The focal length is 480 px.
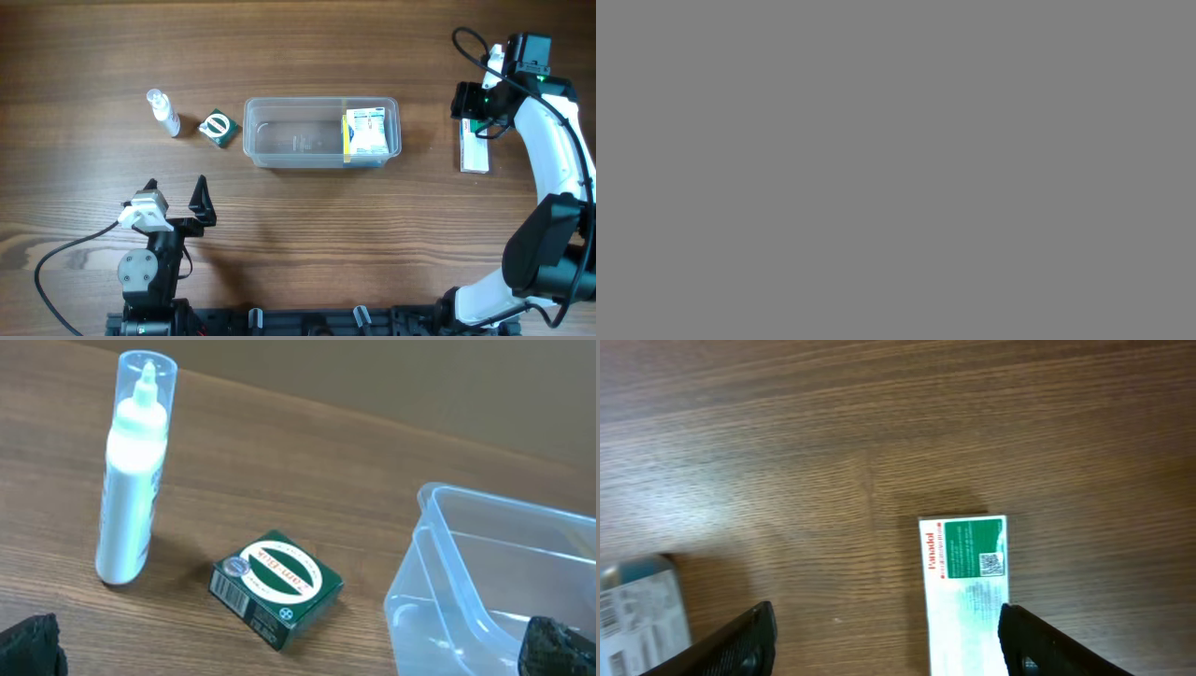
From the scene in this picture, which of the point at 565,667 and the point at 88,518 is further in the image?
the point at 88,518

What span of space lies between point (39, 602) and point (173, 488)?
0.469 ft

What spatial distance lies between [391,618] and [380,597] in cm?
2.4

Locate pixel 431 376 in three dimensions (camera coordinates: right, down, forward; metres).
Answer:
(0.169, -0.167, 0.599)

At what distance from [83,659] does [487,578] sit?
272 millimetres

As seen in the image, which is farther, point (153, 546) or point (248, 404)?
point (248, 404)

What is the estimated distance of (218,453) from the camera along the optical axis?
1.483 ft

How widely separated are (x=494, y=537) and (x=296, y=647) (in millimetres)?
154

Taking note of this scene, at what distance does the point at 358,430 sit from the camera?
0.578 metres

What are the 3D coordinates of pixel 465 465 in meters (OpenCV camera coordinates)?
(0.204, -0.053, 0.587)

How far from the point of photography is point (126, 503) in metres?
0.257

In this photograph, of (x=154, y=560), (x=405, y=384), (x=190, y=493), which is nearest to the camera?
(x=154, y=560)

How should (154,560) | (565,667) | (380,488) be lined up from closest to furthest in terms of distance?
(565,667), (154,560), (380,488)

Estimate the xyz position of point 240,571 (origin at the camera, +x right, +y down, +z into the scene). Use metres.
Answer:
(-0.036, 0.039, 0.304)

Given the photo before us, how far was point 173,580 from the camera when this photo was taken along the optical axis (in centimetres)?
31.6

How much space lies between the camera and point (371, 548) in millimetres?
405

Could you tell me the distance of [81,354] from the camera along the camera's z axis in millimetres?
535

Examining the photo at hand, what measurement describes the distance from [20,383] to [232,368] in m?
0.236

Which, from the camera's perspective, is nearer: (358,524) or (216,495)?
(216,495)

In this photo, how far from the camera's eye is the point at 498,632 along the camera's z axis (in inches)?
8.61

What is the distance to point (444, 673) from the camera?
257mm

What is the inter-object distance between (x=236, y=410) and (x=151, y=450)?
29.1 cm

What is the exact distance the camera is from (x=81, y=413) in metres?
0.440
